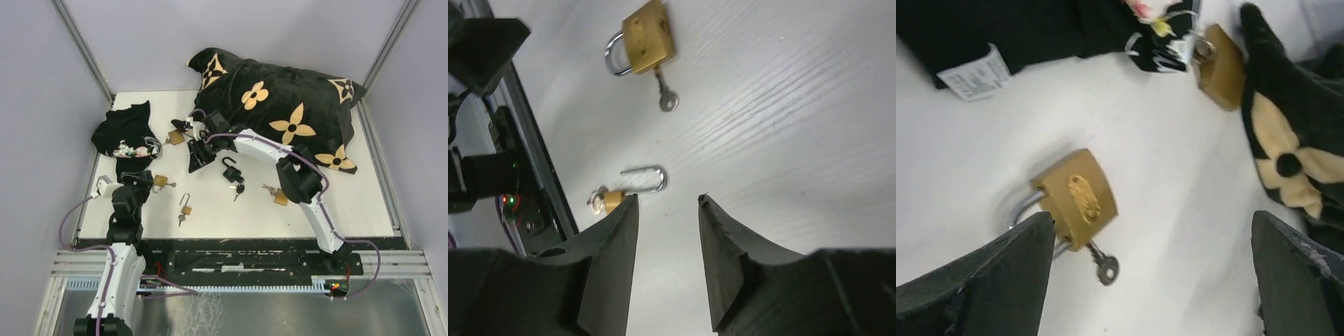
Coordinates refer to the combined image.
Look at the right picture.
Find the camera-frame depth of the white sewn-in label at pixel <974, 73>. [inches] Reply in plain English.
In this image, the depth of the white sewn-in label at pixel <974, 73> is roughly 7.3 inches.

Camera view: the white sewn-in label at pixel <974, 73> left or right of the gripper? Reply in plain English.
Measured against the claw, the white sewn-in label at pixel <974, 73> lies left.

